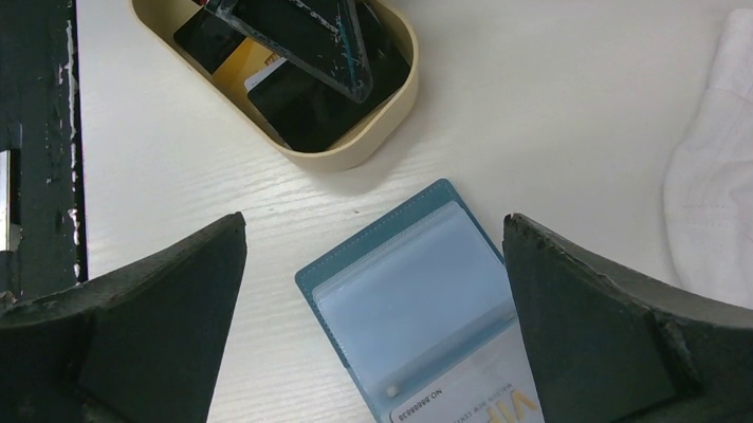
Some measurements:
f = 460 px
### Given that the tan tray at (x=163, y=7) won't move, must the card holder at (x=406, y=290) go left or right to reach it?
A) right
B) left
B) left

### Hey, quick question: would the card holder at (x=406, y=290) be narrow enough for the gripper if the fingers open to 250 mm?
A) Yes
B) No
A) Yes

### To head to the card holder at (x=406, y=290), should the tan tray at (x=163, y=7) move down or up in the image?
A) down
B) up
A) down

